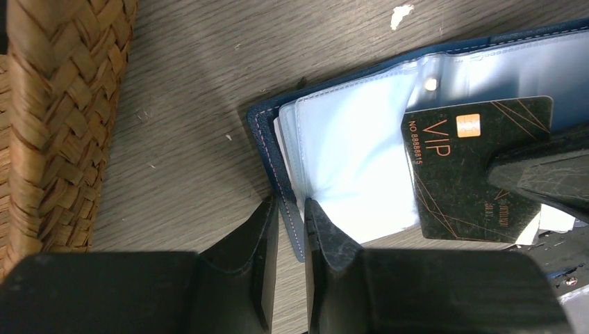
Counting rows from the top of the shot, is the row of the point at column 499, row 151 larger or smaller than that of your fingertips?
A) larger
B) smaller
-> B
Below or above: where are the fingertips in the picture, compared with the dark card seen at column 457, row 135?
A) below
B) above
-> A
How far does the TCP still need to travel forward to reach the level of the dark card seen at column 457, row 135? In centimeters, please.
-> 1.2 centimetres
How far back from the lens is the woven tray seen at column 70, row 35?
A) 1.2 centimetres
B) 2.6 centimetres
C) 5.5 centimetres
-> C
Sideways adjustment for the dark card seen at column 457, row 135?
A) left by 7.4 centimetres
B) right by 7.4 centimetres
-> B
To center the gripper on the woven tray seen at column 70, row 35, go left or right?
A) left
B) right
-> A
